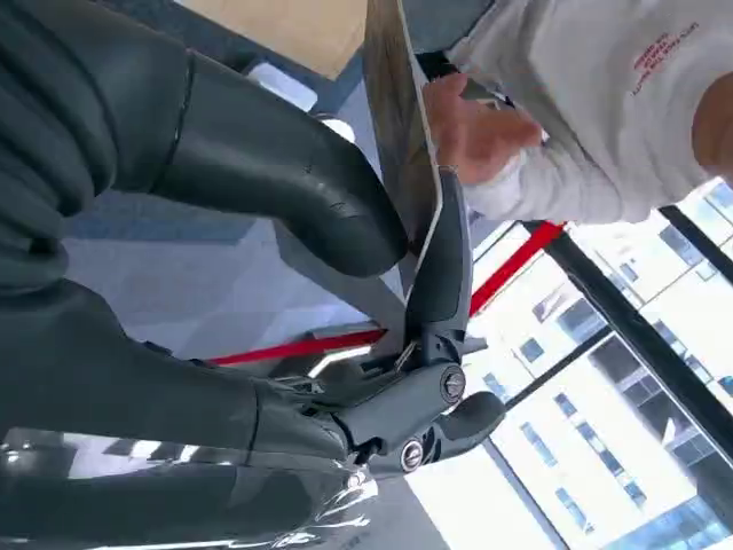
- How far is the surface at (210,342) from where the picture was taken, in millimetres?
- I'd estimate 2722 millimetres.
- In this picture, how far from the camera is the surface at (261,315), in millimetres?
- It's 2829 millimetres away.
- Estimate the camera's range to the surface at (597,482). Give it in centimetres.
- Approximately 331.1 centimetres.
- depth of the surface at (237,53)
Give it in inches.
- Estimated at 56.0 inches.
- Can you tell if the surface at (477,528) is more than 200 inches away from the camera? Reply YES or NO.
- NO
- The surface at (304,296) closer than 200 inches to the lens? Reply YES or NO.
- YES
